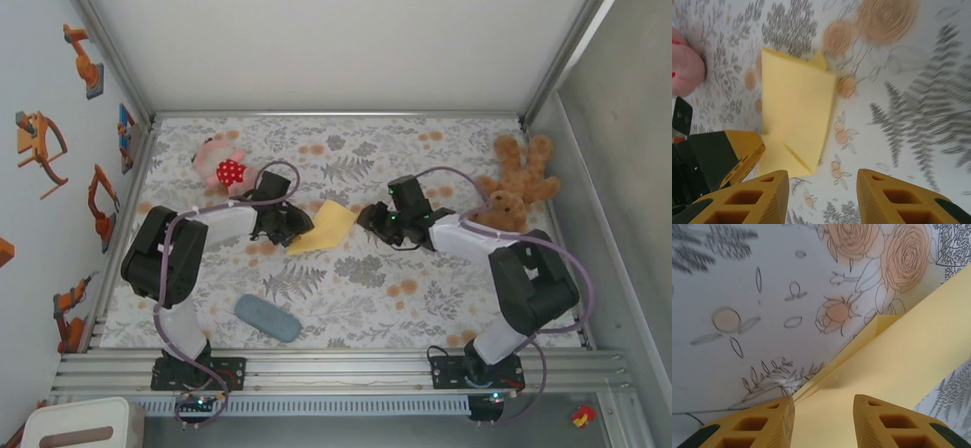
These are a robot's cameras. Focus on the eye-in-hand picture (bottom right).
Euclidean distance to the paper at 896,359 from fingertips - 6.1 centimeters
